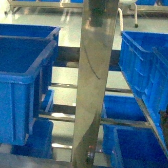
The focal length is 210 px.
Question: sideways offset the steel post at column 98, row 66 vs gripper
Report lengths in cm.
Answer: Right 4.2 cm

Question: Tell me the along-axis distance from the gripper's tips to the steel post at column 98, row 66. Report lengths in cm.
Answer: Around 15.0 cm

